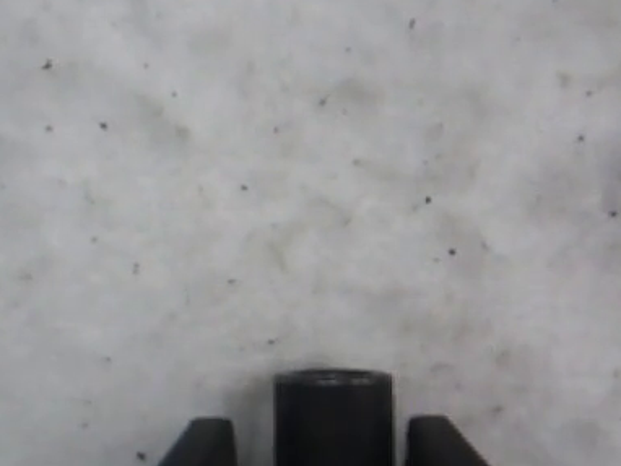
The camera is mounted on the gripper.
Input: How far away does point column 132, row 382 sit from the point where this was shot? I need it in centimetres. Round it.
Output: 12 cm.
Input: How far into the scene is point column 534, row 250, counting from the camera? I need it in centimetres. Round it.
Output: 13 cm.
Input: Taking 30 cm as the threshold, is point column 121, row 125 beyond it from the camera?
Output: No.
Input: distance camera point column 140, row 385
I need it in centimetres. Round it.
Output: 12 cm.
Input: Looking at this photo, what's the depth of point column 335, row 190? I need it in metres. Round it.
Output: 0.13 m.
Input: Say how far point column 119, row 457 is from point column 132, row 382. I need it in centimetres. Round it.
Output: 1 cm.
